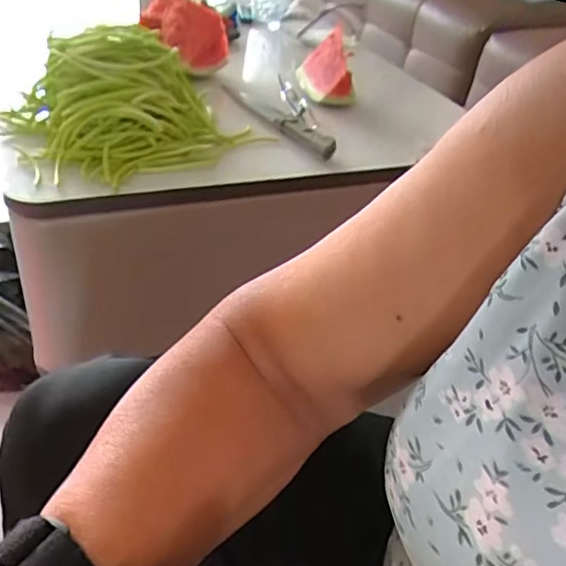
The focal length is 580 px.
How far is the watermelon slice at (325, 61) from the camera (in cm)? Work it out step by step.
Edges: (337, 26), (337, 106)
Actual span: about 12.5 cm
Apparent span = 106 - 26 = 80 px
Depth = focal length * actual span / apparent span = 580 * 12.5 / 80 = 90.6 cm
